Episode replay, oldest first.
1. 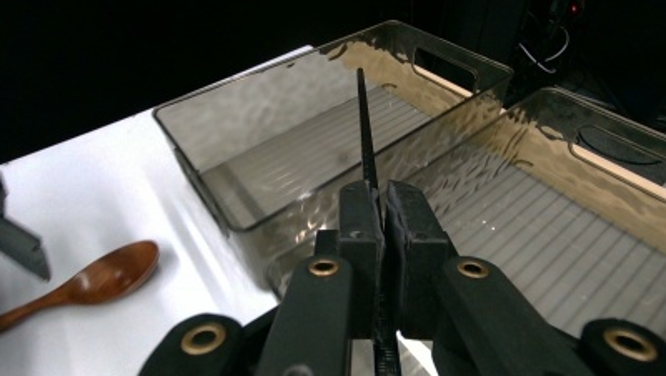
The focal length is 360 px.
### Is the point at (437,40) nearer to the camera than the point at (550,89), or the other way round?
The point at (550,89).

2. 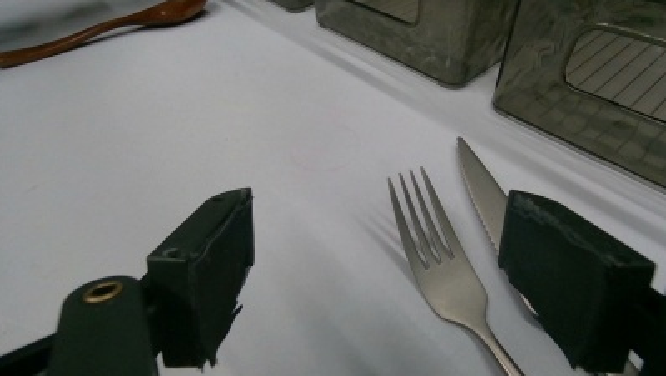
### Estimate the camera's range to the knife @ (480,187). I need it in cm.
Roughly 16.9 centimetres.

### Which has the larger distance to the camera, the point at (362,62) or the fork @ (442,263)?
The point at (362,62).

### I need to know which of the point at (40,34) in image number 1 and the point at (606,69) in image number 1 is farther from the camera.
The point at (606,69) in image number 1.

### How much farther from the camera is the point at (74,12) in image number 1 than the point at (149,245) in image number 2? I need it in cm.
41.6 centimetres.

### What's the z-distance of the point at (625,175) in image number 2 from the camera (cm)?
Roughly 16.7 centimetres.

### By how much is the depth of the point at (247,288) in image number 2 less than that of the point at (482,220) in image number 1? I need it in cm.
13.6 centimetres.

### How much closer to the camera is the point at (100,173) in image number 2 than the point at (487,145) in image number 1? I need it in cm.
6.1 centimetres.

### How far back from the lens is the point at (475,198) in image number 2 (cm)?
Roughly 16.5 centimetres.

